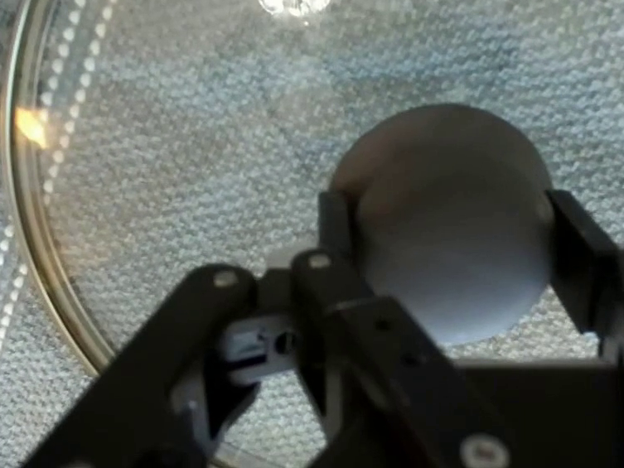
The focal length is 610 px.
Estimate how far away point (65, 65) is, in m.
0.187
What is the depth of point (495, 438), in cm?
7.2
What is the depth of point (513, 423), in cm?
8.4
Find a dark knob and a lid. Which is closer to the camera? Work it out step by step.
Dark knob: at (457, 146), depth ≈ 15.3 cm
Lid: at (432, 46), depth ≈ 18.5 cm
Compare the depths: 15.3 < 18.5
Closer: dark knob
